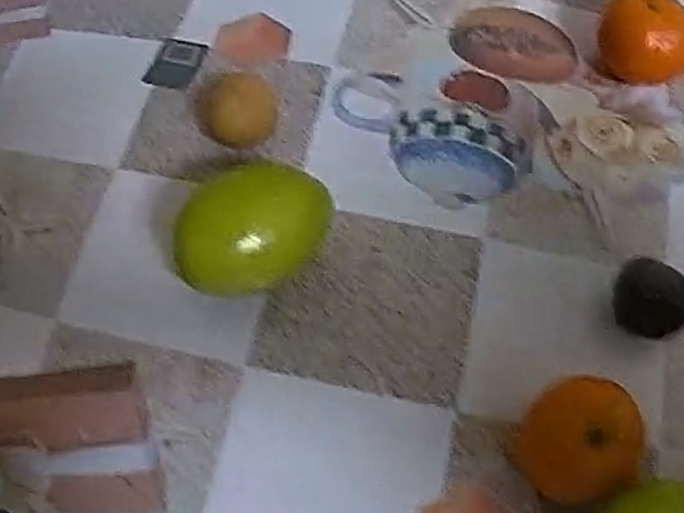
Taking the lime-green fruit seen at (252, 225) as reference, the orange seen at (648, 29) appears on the right side in the photo.
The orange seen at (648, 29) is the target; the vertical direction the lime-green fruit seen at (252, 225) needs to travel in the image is up.
